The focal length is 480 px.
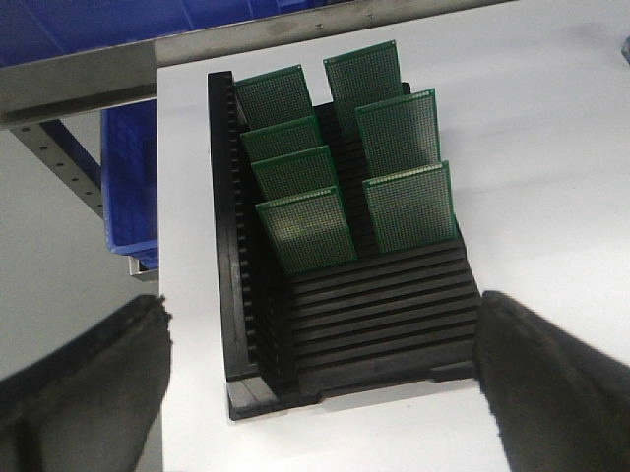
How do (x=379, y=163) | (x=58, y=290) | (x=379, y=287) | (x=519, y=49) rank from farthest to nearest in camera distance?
(x=58, y=290) > (x=519, y=49) > (x=379, y=163) > (x=379, y=287)

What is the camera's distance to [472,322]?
346 mm

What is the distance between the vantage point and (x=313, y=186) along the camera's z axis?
37.3 cm

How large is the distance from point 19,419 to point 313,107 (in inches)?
16.50

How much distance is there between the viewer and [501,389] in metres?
0.095

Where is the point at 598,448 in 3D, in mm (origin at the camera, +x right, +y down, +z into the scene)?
(39, 32, 66)

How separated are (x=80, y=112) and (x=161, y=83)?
0.483 feet

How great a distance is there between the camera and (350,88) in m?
0.406

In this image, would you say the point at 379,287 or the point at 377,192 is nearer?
the point at 377,192

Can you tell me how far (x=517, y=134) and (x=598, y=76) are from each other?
106mm

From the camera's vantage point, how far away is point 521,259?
1.295 ft

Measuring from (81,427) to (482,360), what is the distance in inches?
3.02

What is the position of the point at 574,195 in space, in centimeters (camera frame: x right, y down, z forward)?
(22.1, -1.6, 41.5)

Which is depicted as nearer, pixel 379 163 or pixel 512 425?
pixel 512 425

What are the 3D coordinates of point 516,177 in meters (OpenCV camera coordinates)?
(0.178, -0.033, 0.430)

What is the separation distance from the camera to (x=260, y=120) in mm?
420

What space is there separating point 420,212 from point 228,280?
0.146m

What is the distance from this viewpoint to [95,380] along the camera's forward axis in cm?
7.8

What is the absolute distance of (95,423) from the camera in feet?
0.256

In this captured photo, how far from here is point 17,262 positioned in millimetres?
1282

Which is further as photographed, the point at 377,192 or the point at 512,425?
the point at 377,192

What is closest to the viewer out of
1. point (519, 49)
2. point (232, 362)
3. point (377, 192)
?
point (232, 362)

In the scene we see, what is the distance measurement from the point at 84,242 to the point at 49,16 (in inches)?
36.69
